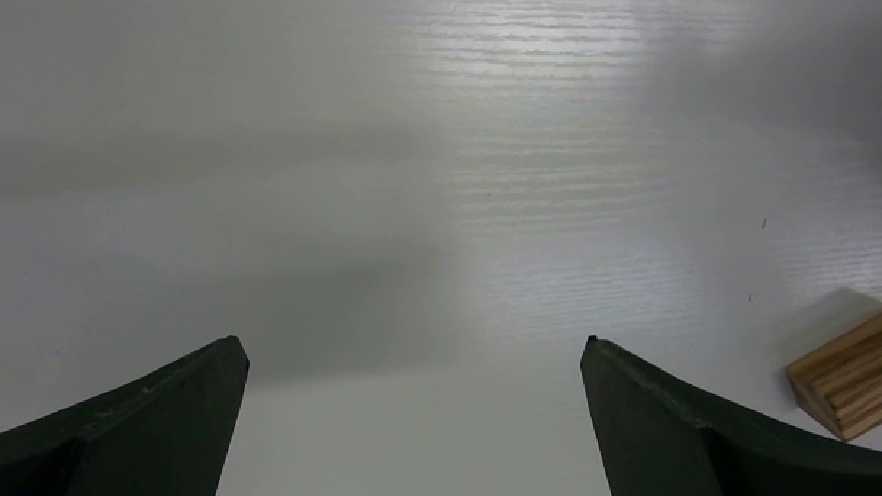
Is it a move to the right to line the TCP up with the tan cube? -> Yes.
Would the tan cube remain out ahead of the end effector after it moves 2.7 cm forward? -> Yes.
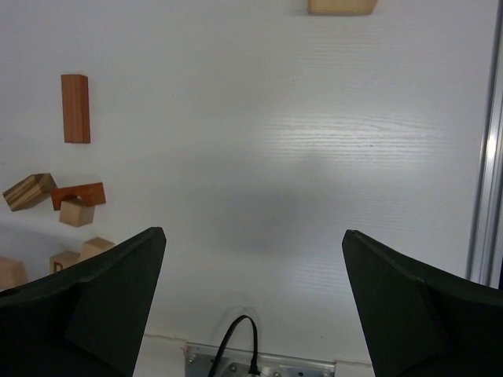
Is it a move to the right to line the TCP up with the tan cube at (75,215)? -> No.
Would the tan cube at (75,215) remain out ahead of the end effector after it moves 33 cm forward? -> No.
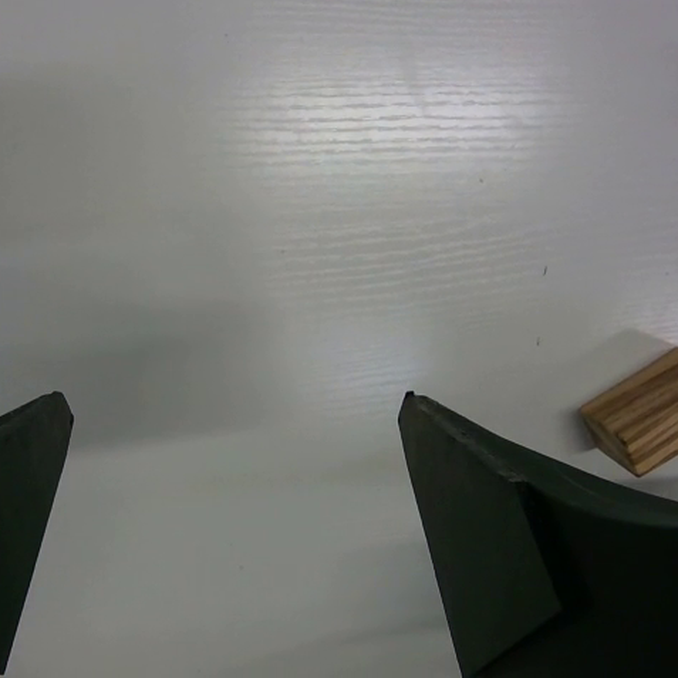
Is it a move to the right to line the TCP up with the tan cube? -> Yes.
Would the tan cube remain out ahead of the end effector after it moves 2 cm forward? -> Yes.
